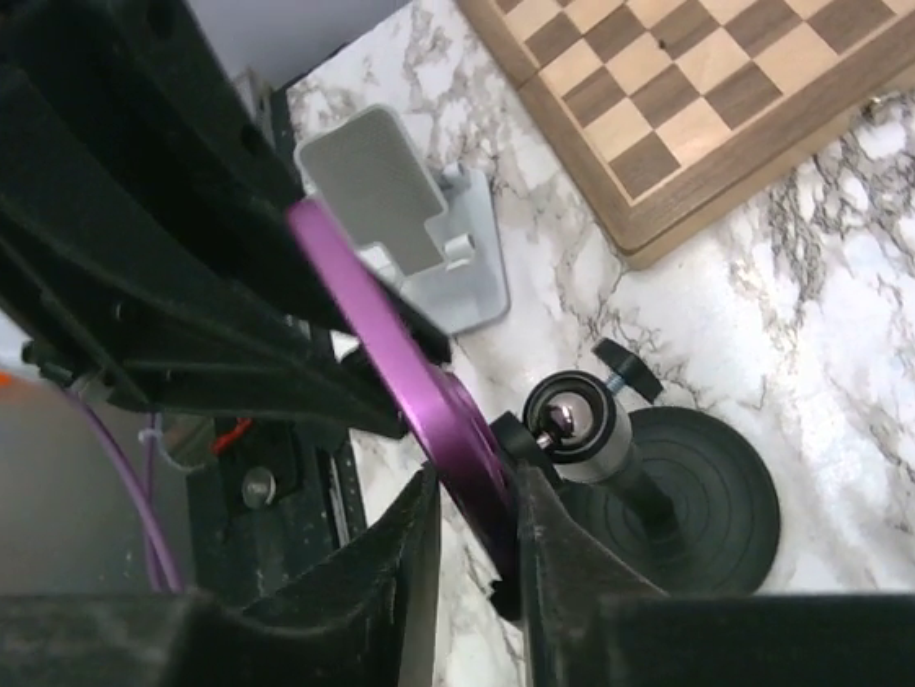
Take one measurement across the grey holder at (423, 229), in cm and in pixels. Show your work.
Actual size ≈ 14.0 cm
Edges: (354, 116), (494, 319)
Apparent size = sqrt((494 - 354)^2 + (319 - 116)^2) = 247 px
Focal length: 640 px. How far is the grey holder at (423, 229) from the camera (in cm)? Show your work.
Depth = focal length * actual size / apparent size = 640 * 14.0 / 247 = 36.3 cm
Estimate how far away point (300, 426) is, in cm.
45.9
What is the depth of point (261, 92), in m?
0.579
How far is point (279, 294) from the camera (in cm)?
20.1
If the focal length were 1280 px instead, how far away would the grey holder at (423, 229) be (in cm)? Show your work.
Depth = focal length * actual size / apparent size = 1280 * 14.0 / 247 = 72.6 cm
